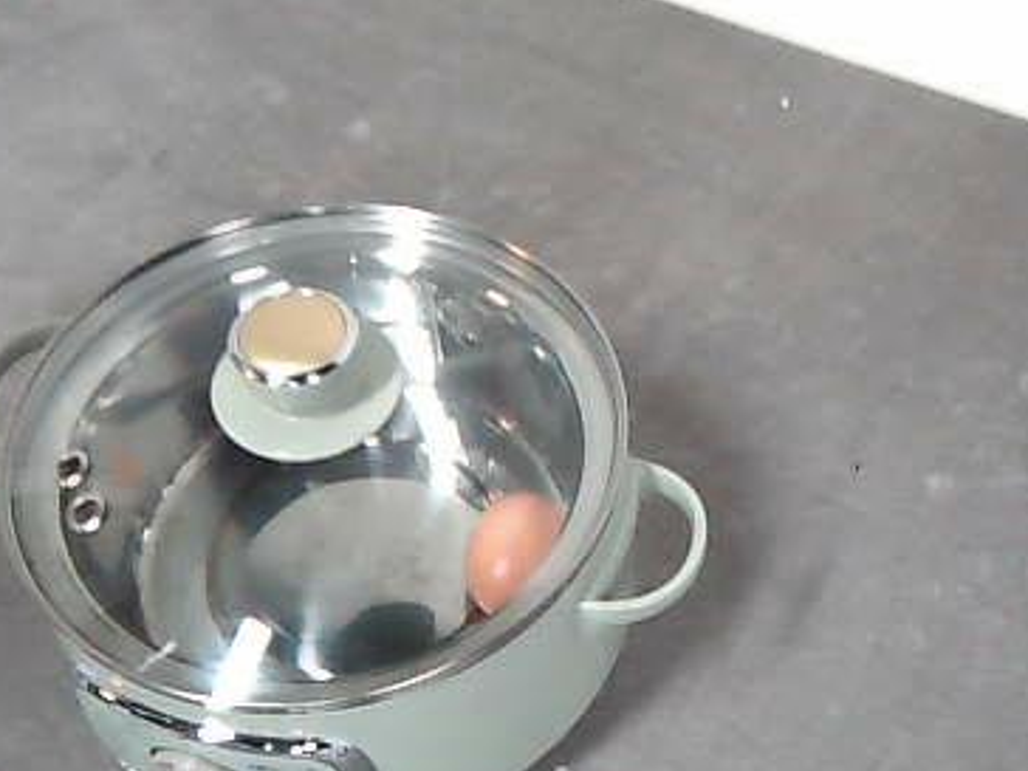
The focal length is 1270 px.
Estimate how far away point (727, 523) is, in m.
0.62
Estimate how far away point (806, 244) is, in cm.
71.6
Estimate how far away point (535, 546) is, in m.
0.52
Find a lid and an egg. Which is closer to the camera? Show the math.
Lid: at (314, 458), depth ~ 44.9 cm
Egg: at (515, 529), depth ~ 53.0 cm
Compare the depths: 44.9 < 53.0
Answer: lid
